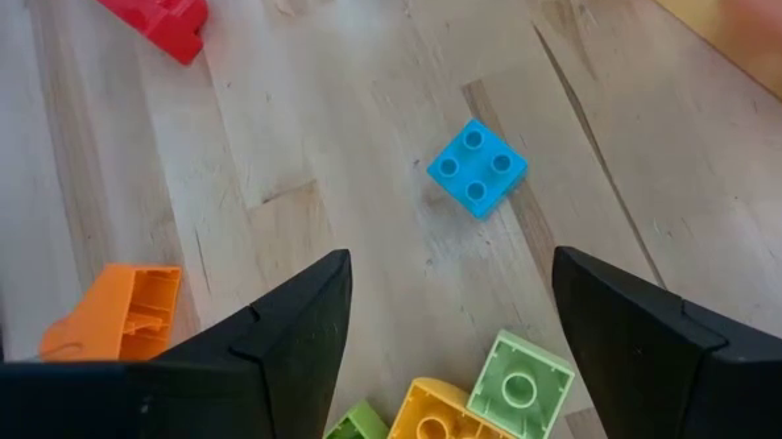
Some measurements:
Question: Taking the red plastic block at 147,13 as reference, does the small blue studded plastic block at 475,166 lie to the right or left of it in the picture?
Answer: right

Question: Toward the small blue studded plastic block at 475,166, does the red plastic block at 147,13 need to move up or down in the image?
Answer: down

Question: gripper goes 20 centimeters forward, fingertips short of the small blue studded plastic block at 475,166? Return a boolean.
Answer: False

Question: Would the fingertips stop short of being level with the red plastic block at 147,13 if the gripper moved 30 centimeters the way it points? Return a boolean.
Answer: False

